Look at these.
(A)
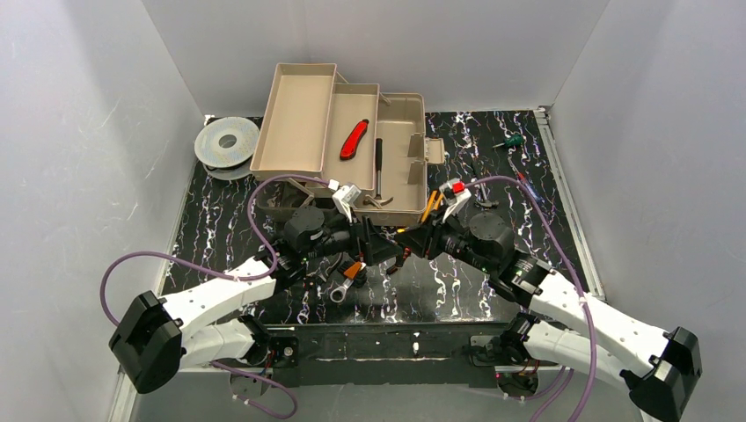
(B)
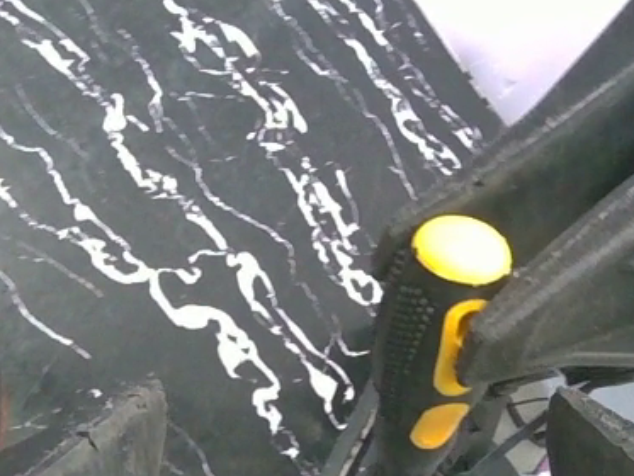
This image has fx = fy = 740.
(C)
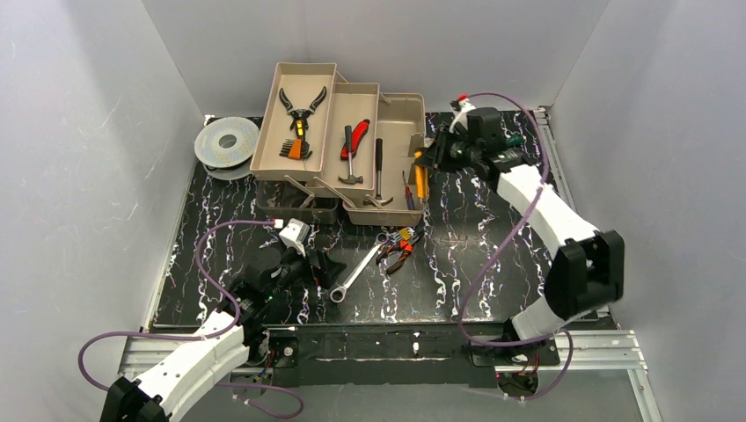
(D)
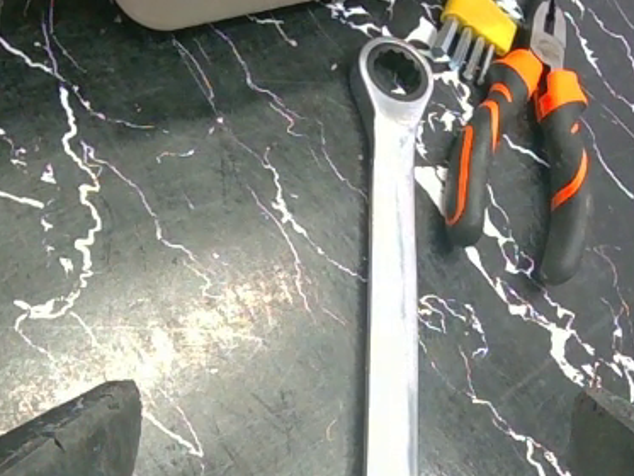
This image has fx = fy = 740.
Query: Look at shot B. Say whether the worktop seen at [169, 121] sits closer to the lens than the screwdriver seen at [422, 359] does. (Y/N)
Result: N
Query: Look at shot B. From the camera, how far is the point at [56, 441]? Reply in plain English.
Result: The distance between the lens and the point at [56, 441] is 10.7 cm.
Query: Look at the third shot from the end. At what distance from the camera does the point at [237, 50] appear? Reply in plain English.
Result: The z-distance from the camera to the point at [237, 50] is 45.9 cm.
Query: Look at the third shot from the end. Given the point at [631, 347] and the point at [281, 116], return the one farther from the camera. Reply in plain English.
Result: Given the point at [631, 347] and the point at [281, 116], the farther one from the lens is the point at [281, 116].
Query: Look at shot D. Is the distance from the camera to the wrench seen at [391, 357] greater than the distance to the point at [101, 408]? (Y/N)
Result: Y
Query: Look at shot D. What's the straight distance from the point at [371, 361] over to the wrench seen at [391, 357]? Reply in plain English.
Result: The real-world distance between the point at [371, 361] and the wrench seen at [391, 357] is approximately 0.7 cm.
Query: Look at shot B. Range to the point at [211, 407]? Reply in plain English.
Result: By my estimate, the point at [211, 407] is 35.2 cm from the camera.
